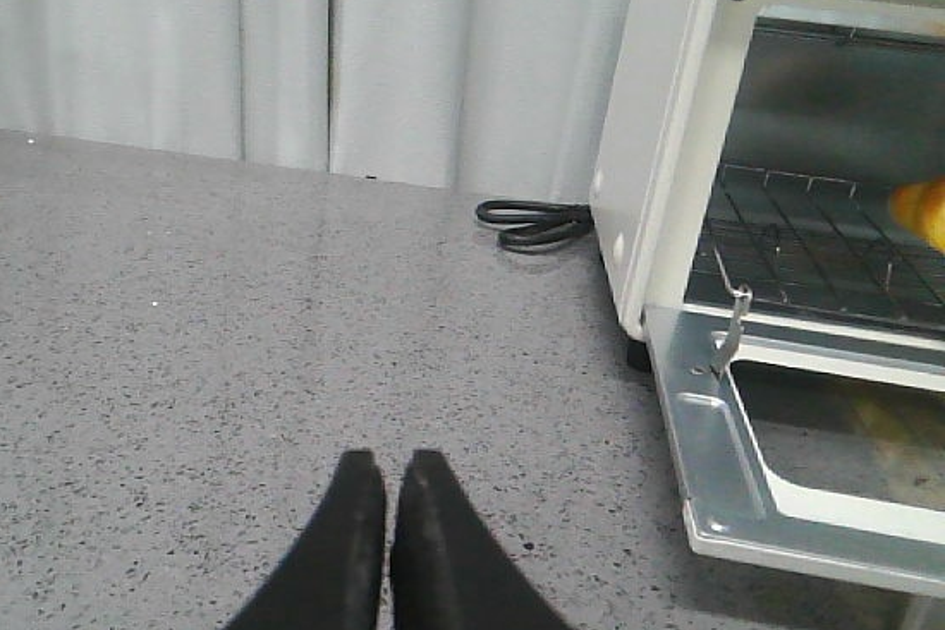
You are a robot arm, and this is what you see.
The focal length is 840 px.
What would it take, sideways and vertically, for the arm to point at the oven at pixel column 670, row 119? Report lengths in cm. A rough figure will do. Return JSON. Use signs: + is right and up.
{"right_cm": 12, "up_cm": 0}
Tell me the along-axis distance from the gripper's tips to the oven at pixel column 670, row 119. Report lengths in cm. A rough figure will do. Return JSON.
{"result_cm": 27}
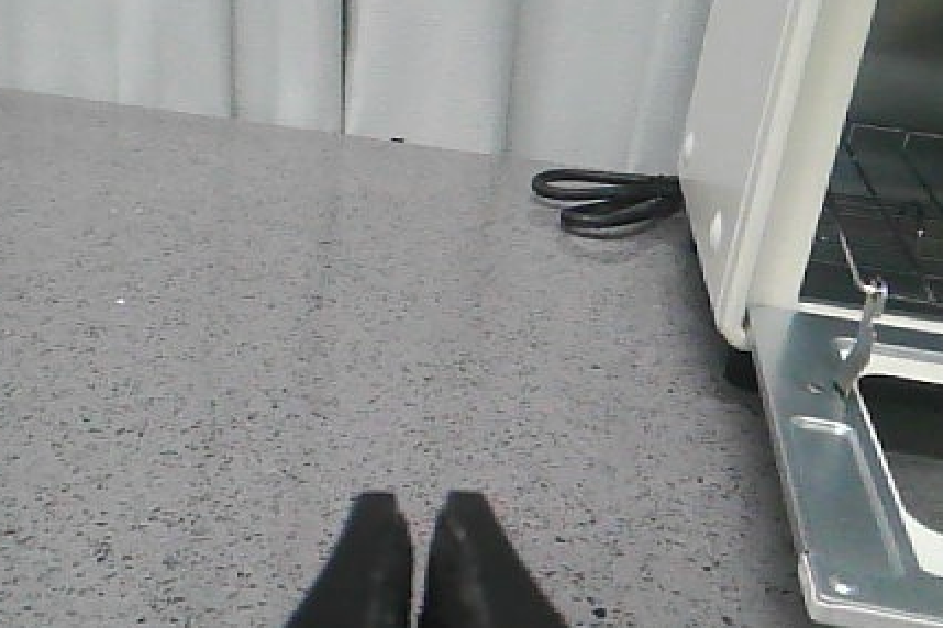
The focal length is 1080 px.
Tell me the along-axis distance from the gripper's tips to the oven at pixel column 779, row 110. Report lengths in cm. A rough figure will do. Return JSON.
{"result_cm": 27}
